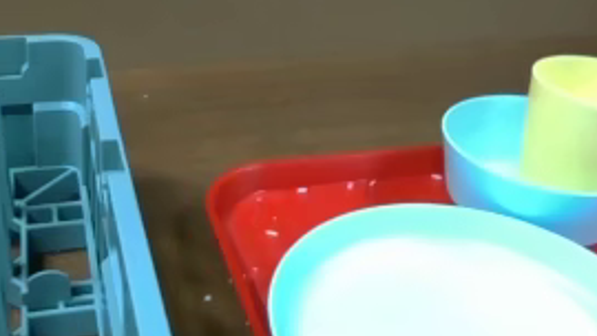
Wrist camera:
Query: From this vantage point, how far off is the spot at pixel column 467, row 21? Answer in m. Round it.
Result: 0.70 metres.
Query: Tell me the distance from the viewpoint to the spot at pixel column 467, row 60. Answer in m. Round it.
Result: 0.68 metres.
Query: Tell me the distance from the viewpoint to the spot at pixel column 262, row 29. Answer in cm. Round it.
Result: 63 centimetres.
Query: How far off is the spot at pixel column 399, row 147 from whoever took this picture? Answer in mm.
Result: 489 millimetres.
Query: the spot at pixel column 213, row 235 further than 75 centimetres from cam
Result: No.
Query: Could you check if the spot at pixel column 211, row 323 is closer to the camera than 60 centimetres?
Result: Yes.
